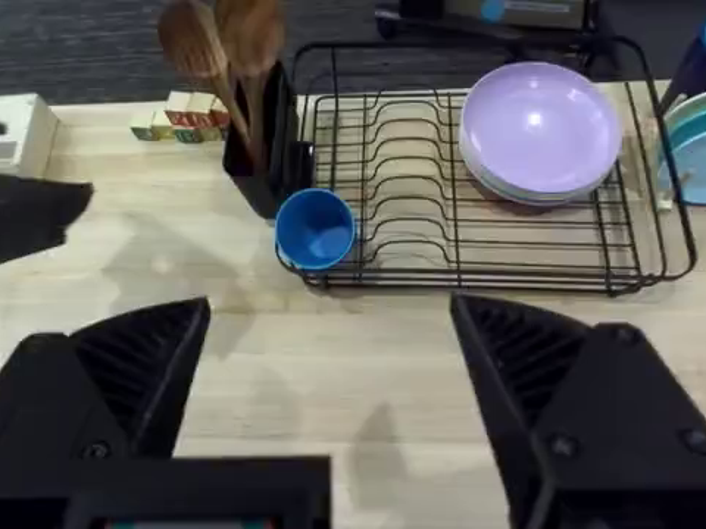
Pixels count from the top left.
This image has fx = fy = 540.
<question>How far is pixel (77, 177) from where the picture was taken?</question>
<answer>27.5 in.</answer>
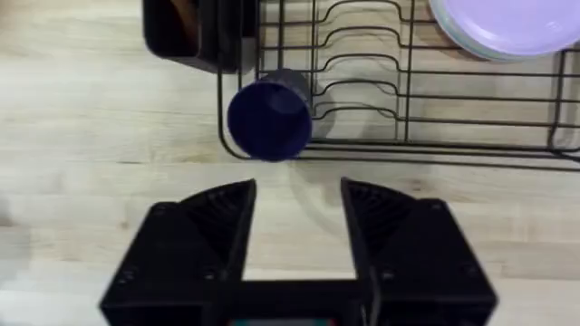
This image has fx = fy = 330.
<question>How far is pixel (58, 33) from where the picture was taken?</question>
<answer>16.7 in.</answer>
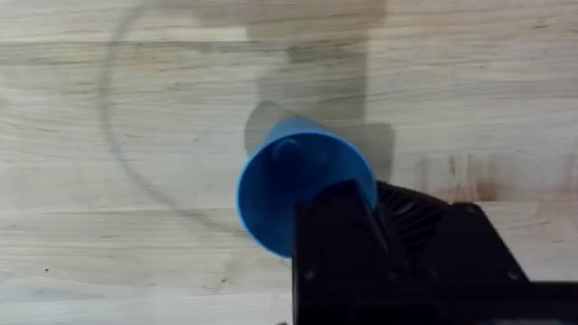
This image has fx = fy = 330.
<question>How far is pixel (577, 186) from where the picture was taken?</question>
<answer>11.8 in.</answer>
